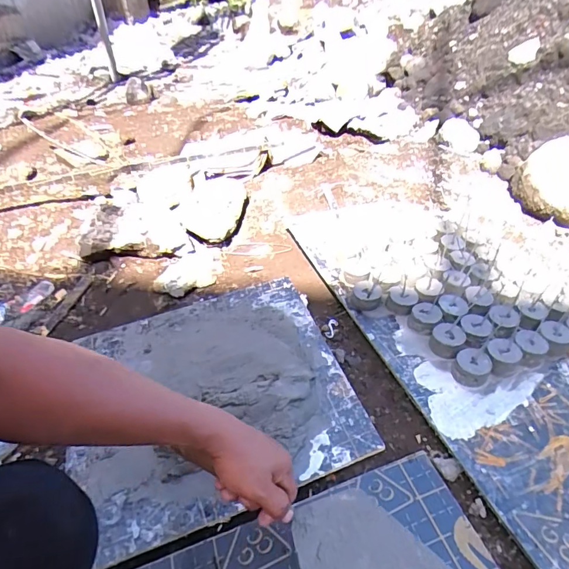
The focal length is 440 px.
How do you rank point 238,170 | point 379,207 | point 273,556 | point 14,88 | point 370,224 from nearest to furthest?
point 273,556 → point 370,224 → point 379,207 → point 238,170 → point 14,88

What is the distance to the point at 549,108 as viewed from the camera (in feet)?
4.852

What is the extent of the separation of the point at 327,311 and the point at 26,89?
216.1 centimetres

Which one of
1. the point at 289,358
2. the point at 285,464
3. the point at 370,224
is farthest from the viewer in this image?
the point at 370,224

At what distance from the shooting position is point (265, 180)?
1.261 metres

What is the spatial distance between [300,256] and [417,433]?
50.7cm

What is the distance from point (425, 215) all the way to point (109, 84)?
1.791m

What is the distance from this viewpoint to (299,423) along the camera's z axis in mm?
644

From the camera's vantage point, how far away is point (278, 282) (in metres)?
0.929

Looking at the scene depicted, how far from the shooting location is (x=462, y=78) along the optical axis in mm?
1817

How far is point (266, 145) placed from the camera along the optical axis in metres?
1.296

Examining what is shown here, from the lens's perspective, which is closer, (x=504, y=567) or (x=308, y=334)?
(x=504, y=567)

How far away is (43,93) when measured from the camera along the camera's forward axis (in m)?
2.165

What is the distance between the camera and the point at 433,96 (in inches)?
72.18

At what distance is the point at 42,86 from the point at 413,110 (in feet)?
5.871

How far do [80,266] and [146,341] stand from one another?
13.69 inches

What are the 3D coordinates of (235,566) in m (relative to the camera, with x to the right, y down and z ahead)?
(-0.058, 0.341, 0.529)

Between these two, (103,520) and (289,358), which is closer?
(103,520)

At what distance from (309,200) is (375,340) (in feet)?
1.715

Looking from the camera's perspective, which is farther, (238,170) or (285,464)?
(238,170)

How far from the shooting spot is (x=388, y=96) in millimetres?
1942

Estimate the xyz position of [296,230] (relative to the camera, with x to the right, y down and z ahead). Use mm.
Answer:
(30, -132, 1061)

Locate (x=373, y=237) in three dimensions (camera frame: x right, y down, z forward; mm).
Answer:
(200, -106, 963)
